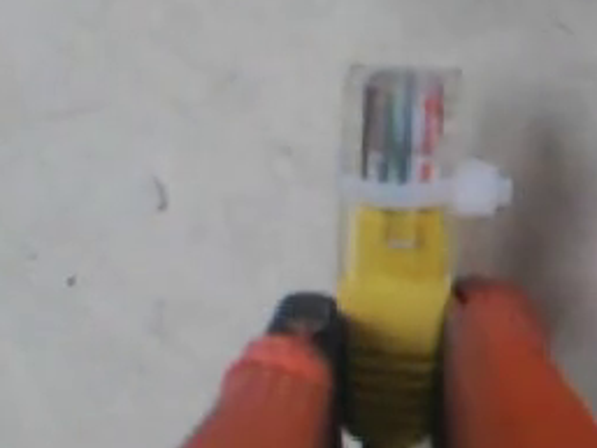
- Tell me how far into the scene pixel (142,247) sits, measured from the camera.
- Roughly 14.8 cm
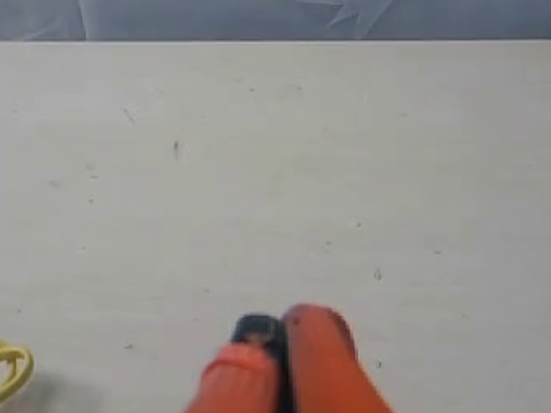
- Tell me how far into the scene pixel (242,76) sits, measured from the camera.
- Roughly 61.7 cm
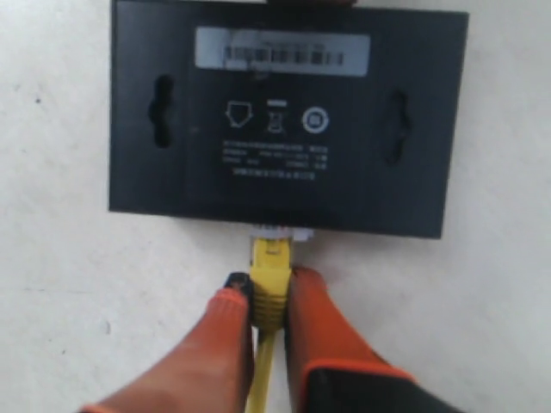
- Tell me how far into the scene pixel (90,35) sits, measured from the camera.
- Roughly 12.1 cm
